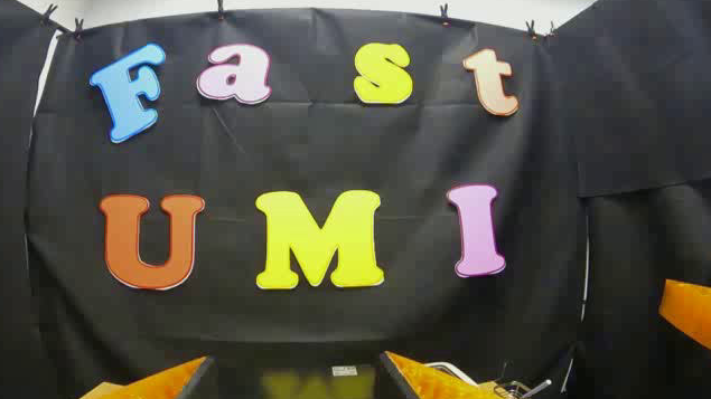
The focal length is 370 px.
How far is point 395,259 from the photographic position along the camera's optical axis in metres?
0.945

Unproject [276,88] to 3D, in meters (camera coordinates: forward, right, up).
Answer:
(0.946, -0.216, 0.357)

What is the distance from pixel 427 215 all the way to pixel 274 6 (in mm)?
950

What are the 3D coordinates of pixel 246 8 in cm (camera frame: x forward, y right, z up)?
(104.9, -35.4, 77.2)

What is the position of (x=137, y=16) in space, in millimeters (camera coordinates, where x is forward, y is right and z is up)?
(996, -789, 808)

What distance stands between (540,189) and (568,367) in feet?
2.077

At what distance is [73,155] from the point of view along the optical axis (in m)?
0.800

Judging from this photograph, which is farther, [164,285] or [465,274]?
[465,274]

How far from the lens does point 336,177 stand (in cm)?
95.1

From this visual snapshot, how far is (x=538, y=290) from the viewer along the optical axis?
0.935 metres

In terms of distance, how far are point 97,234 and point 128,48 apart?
67.5 cm

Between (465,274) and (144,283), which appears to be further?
(465,274)

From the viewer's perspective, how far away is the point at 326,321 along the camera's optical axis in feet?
2.891

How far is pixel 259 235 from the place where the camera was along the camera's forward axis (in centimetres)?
89.0

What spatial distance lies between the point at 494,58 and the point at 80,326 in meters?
1.618

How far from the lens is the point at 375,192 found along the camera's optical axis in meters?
0.963

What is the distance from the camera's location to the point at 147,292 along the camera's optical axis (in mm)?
806

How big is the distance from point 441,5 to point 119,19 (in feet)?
4.037

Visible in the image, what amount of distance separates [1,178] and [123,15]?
85.5 cm

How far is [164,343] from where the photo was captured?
2.587 ft
